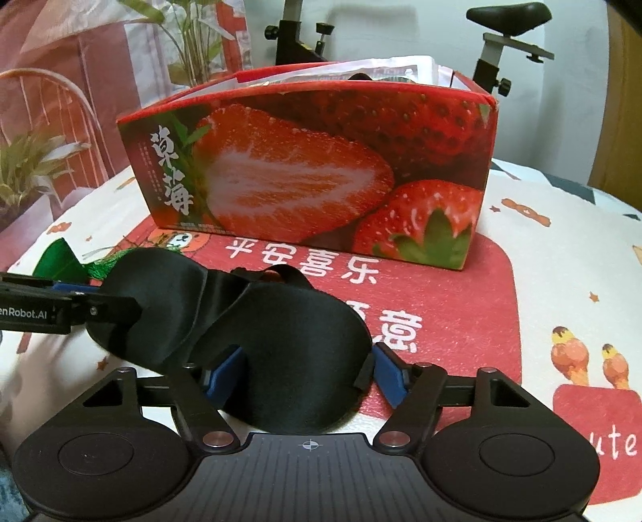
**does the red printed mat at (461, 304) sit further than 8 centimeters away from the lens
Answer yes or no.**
yes

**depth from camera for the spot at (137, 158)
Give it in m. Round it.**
Approximately 0.23 meters.

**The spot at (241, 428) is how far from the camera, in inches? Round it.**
Approximately 5 inches.

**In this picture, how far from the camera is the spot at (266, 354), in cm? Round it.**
Around 15 centimeters.

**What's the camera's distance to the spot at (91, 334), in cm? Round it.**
Roughly 19 centimeters.

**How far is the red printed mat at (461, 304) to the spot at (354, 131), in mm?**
Somewhere around 129 millimeters.

